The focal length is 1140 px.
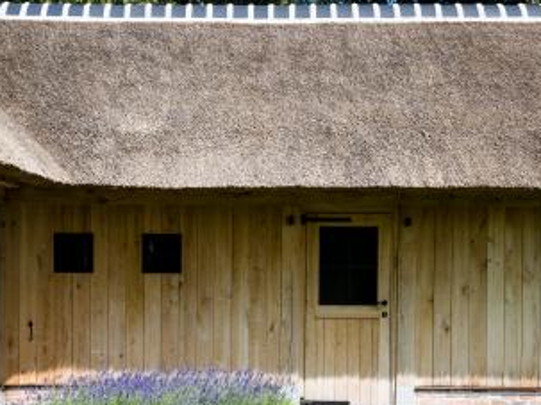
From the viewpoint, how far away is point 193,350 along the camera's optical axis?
11.5 m

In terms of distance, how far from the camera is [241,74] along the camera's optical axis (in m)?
12.1

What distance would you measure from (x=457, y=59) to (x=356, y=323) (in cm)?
310

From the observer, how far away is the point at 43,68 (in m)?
11.9

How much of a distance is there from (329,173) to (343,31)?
2547mm

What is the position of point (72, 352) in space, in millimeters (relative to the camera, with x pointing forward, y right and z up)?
(11432, -2010, -1523)

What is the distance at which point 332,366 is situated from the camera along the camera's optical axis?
1145 cm

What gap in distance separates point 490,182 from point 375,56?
2360 mm

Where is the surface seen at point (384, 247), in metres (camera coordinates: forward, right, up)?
(11.50, 1.14, -0.45)

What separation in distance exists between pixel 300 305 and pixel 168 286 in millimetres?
1348

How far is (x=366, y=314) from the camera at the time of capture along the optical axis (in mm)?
11462

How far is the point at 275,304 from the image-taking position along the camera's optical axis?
11.5 m

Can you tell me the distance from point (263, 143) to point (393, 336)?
2.32m

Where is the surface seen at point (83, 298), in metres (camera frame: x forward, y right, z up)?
(11.47, -1.90, -0.98)

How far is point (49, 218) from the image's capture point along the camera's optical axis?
11487 mm

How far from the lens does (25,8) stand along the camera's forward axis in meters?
12.7

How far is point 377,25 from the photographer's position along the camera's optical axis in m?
12.9

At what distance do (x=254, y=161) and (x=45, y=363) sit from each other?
297 cm
